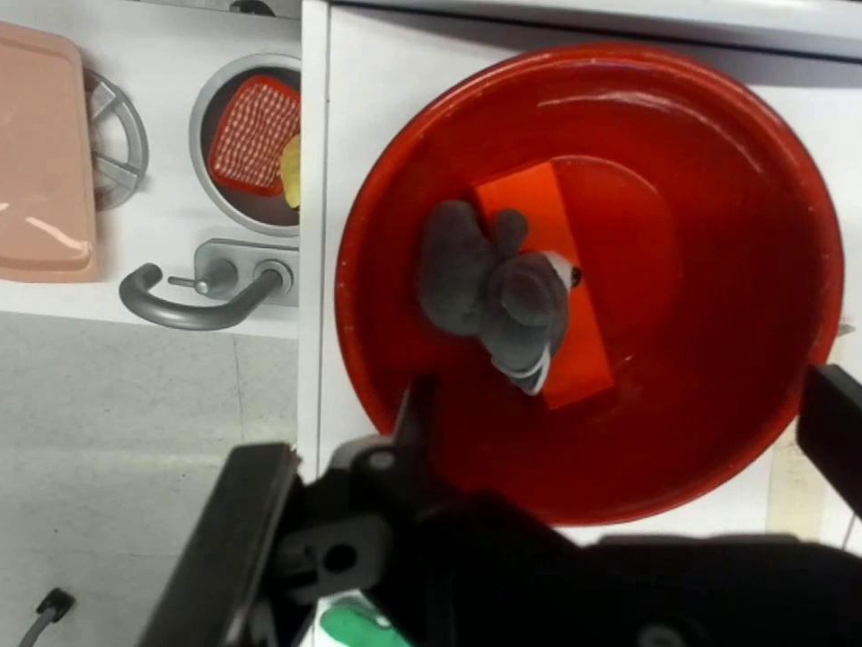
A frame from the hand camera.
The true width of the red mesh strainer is 6.1 centimeters.
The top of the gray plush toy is 6.0 centimeters above the counter.
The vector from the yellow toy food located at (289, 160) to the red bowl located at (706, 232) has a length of 48.9 centimeters.
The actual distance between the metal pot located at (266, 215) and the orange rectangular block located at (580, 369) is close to 47.4 centimeters.
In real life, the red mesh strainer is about 10.7 centimeters long.
